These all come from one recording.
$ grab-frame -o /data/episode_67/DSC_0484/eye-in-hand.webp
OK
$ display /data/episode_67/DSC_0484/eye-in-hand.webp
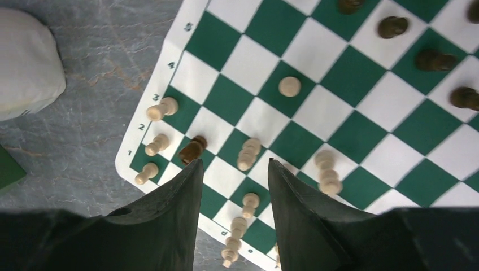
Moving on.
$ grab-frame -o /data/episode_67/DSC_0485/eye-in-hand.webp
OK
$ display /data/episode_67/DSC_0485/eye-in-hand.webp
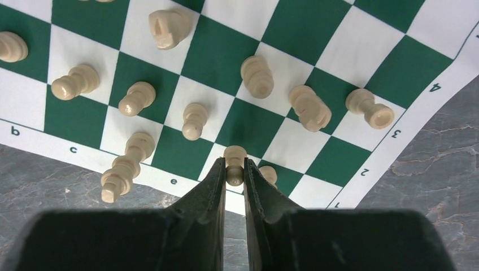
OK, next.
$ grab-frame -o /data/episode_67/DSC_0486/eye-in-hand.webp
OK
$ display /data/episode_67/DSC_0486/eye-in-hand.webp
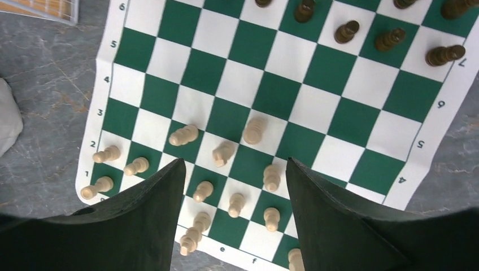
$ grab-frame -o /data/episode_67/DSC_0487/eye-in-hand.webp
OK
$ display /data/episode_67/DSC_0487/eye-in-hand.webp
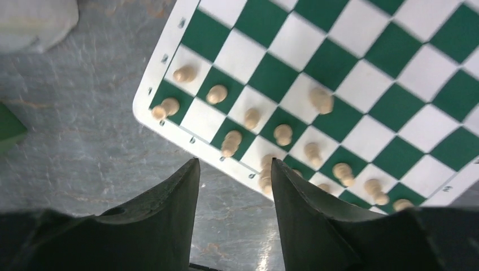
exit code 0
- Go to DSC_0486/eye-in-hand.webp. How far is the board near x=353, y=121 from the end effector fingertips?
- 13.2 centimeters.
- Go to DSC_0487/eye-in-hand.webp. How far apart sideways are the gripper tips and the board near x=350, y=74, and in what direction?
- 10.4 centimeters right.
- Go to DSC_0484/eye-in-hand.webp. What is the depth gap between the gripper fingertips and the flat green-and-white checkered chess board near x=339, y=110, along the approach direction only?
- 6.4 centimeters.
